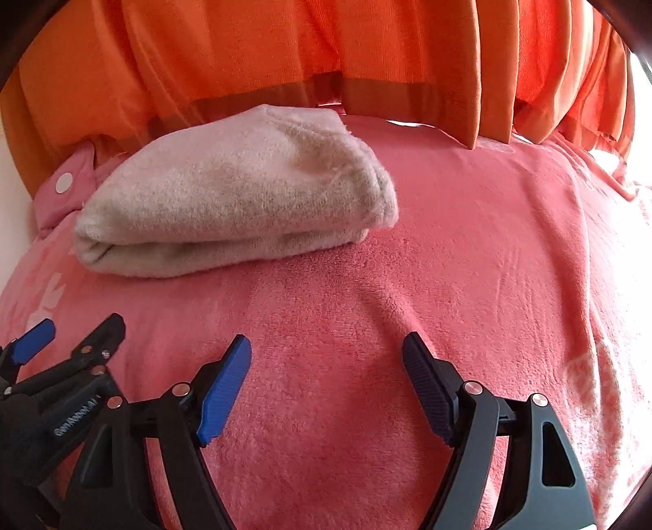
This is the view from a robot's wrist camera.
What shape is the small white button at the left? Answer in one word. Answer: Round
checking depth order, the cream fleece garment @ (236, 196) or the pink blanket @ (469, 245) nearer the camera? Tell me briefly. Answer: It's the cream fleece garment.
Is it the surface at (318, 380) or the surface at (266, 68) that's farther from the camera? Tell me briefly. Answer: The surface at (266, 68).
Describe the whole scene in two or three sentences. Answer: A soft pink fabric covers most of the view, with a folded beige fleece cloth resting on it toward the upper left. Orange curtain-like fabric hangs across the back, with bright light at the right side. Black gripper jaws, some with blue pads, reach in from the bottom and left.
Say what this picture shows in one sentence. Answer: A folded beige fleece cloth lies on a spread-out pink fabric, with black gripper jaws in the foreground and an orange curtain behind.
